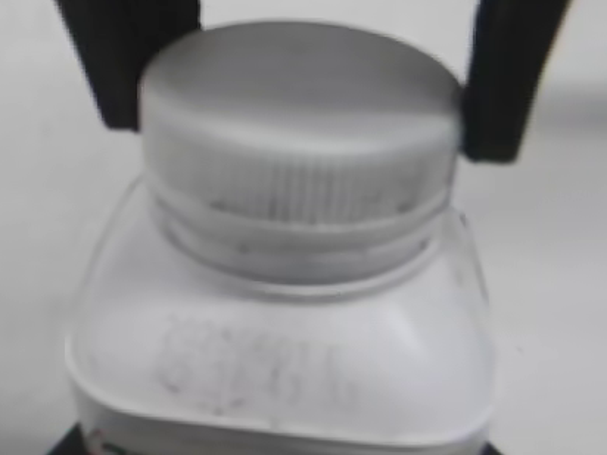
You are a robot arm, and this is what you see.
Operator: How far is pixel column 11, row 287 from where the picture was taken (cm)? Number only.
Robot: 23.0
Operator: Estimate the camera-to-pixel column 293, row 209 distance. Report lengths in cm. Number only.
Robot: 7.2
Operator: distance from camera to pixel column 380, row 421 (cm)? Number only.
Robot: 7.7
